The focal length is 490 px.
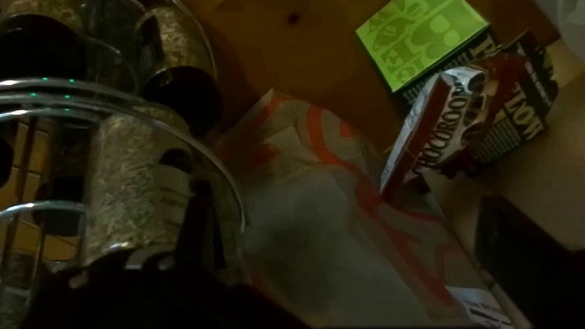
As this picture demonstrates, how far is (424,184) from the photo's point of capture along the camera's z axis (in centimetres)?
44.2

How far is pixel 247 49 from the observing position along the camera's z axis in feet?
1.234

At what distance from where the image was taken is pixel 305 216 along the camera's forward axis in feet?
1.035

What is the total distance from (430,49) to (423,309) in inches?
6.44

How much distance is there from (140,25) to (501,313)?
0.967 feet

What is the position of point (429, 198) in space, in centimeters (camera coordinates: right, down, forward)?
(11.6, 2.9, 43.4)

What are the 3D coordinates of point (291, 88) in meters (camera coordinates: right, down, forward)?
(-0.001, -0.064, 0.412)

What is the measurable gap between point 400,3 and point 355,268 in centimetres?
20.0

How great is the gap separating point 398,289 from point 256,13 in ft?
0.701

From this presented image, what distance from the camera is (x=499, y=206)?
15.4cm

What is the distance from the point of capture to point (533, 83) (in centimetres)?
34.8

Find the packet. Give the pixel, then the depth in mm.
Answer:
[442, 123], 304 mm

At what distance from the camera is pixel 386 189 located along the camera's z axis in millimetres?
346

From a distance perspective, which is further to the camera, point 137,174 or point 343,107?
point 343,107

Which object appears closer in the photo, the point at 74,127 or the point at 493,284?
the point at 74,127

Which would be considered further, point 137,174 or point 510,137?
point 510,137

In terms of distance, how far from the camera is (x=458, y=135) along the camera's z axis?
1.042 feet

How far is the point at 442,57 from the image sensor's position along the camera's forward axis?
1.048 ft
